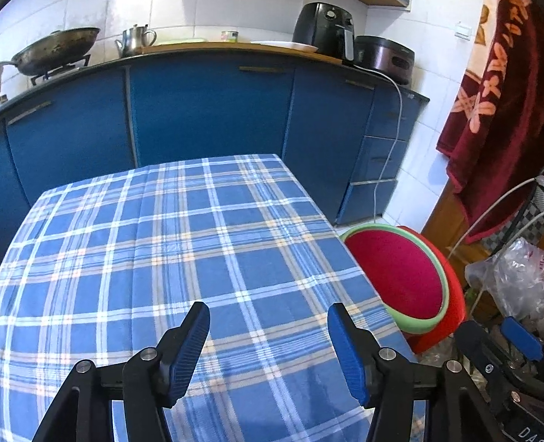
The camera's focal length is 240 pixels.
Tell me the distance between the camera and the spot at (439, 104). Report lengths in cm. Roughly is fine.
Approximately 85 centimeters.
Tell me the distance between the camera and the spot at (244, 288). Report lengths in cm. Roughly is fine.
Approximately 24 centimeters.
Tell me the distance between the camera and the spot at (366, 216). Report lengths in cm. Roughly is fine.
Approximately 128 centimeters.
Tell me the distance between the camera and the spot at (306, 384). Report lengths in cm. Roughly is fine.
Approximately 17 centimeters.
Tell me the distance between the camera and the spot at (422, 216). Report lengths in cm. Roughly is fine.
Approximately 112 centimeters.
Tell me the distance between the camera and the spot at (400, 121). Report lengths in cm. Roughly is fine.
Approximately 94 centimeters.
